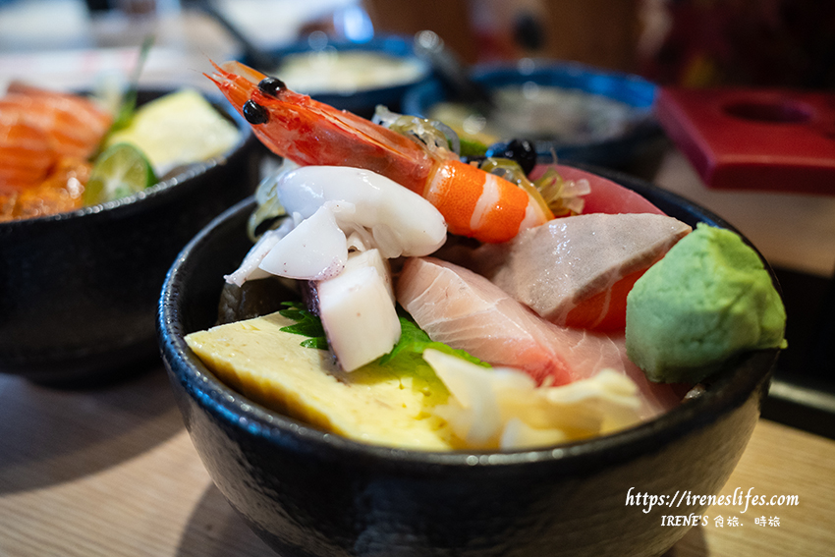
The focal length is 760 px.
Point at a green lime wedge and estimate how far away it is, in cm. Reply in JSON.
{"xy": [118, 175], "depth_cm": 22.8}
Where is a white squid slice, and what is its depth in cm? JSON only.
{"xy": [370, 203], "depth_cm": 15.1}
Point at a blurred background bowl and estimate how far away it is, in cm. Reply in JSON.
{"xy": [574, 124], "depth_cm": 35.8}
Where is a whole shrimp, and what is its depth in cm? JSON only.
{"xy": [380, 156], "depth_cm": 16.5}
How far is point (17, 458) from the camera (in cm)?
19.5
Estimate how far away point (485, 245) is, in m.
0.17
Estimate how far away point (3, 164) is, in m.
0.24
